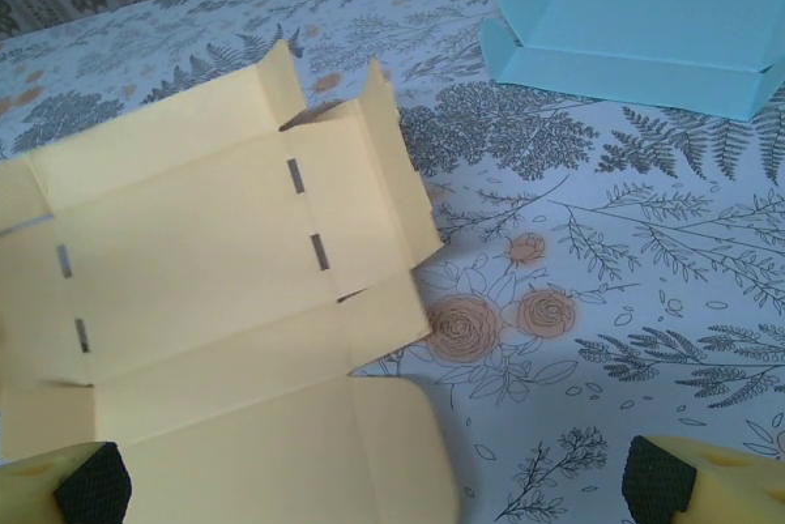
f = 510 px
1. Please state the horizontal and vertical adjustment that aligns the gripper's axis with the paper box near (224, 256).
8.1 cm to the left / 4.1 cm down.
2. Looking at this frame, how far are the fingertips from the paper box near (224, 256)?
Approximately 20.9 cm.
